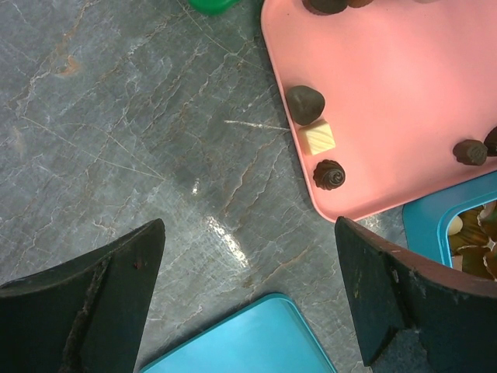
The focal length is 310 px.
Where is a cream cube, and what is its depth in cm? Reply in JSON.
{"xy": [316, 136], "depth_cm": 26.7}
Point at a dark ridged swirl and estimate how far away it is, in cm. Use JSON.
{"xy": [328, 178], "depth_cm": 27.6}
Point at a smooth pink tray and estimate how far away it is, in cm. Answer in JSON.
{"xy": [402, 70], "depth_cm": 28.1}
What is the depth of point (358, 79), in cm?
27.8
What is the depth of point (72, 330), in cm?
7.3
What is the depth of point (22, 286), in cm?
7.1
